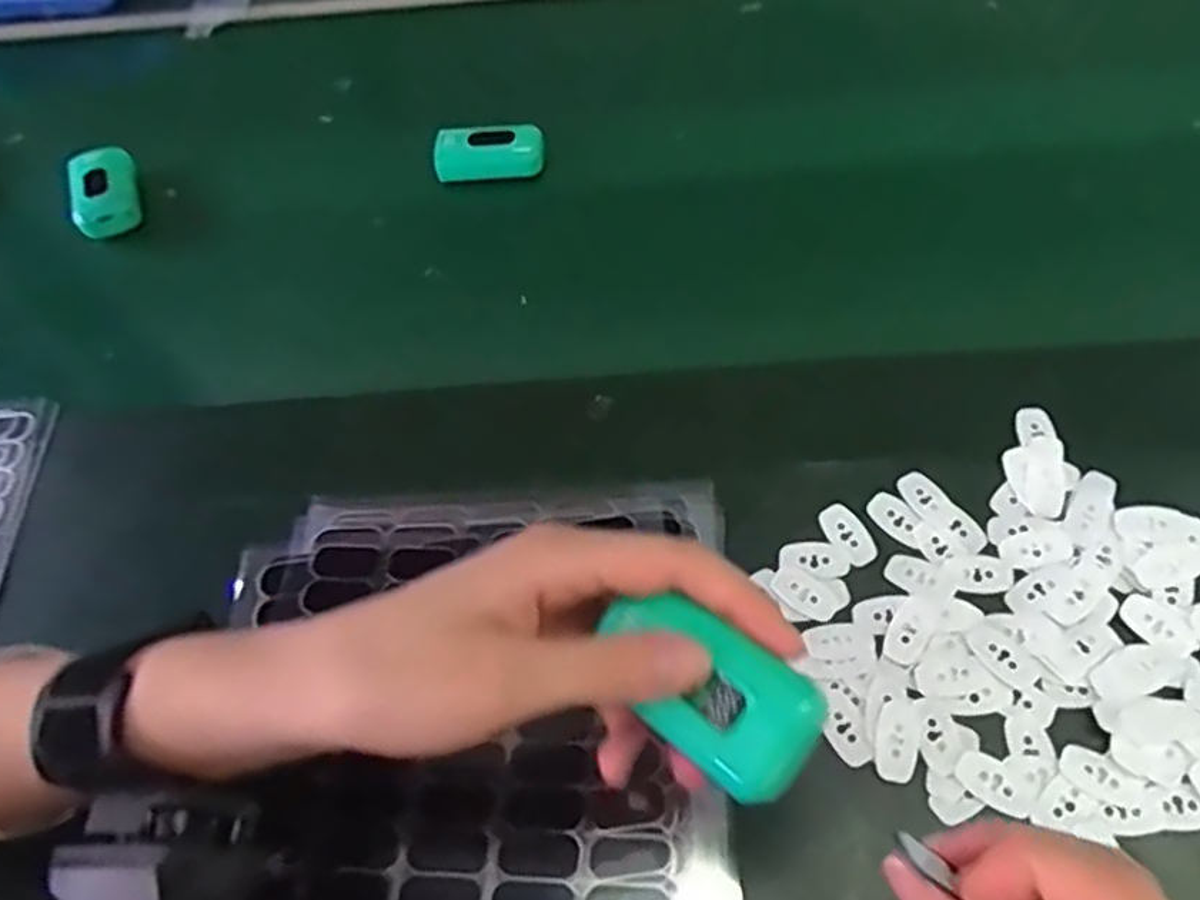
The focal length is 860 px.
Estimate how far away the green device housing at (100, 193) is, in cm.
55.8
